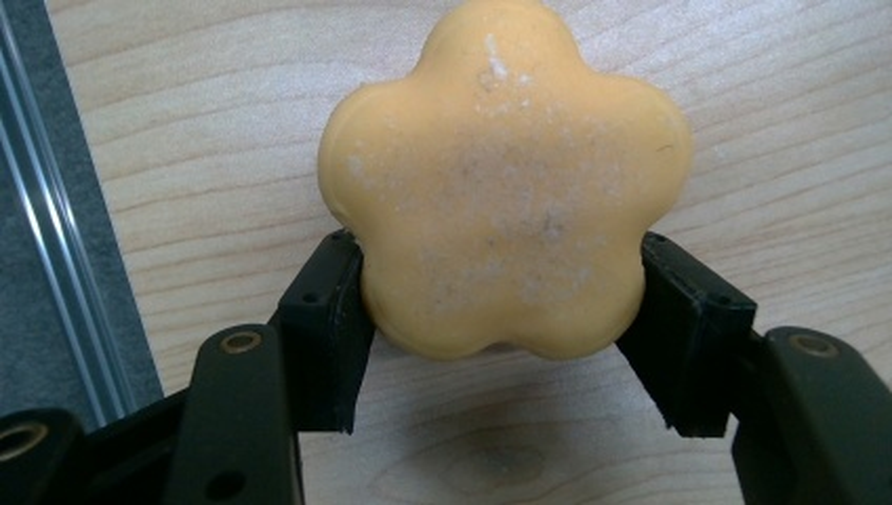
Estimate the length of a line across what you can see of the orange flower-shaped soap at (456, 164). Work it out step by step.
True span: about 6.1 cm
Edges: (357, 91), (639, 300)
Span in pixels = sqrt((639 - 357)^2 + (300 - 91)^2) = 351 px
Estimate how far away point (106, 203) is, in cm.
10.9
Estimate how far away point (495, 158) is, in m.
0.07
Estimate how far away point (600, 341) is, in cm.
8.1
